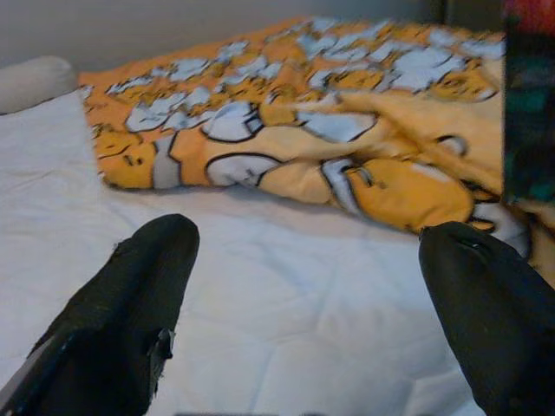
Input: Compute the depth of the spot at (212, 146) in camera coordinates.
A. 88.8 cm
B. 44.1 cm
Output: B
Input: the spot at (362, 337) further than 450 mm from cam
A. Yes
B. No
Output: B
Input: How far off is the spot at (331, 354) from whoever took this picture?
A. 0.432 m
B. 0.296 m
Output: B
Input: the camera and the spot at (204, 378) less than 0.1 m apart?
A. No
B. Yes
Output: A
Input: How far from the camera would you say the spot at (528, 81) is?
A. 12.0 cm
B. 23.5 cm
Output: B
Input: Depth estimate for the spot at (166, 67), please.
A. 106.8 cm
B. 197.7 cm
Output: A
